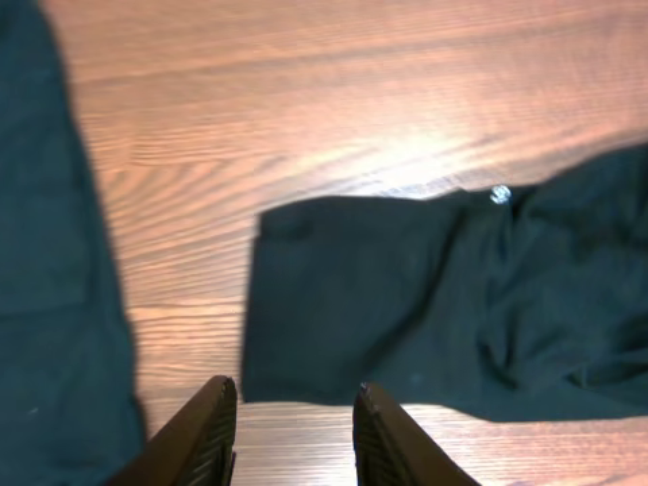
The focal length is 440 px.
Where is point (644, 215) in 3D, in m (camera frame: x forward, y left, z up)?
(0.359, -0.252, 0.022)

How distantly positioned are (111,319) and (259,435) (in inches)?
6.19

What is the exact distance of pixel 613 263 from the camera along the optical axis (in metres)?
0.355

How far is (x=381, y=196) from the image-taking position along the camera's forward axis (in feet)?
1.245

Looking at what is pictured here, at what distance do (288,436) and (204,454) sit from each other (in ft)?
1.039

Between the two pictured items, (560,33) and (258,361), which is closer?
(258,361)

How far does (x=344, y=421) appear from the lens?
360 millimetres

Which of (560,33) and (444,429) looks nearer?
(444,429)

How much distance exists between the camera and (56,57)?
15.03 inches

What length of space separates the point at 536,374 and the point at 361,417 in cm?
31.3

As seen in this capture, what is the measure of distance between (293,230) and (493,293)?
0.168 metres

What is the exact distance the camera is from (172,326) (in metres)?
0.367

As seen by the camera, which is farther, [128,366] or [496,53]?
[496,53]

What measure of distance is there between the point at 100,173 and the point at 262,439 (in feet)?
0.888

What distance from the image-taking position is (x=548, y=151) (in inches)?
15.13

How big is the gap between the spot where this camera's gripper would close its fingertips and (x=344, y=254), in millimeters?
268

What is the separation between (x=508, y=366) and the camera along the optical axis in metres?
0.351

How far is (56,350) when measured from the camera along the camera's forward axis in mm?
351

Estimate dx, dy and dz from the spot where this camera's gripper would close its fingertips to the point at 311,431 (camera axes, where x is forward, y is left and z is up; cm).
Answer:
(26.4, 0.4, -12.1)

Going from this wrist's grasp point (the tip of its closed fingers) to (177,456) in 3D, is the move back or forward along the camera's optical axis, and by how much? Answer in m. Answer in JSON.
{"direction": "back", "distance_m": 0.036}

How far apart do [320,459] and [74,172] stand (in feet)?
1.056

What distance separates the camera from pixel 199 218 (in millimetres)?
377

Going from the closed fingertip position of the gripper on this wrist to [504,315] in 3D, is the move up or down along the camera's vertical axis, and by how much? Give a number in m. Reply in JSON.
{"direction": "down", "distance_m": 0.023}

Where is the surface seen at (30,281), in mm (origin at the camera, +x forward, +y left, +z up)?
(355, 248, -33)

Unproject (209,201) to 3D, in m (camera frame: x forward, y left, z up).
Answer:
(0.379, 0.100, 0.036)
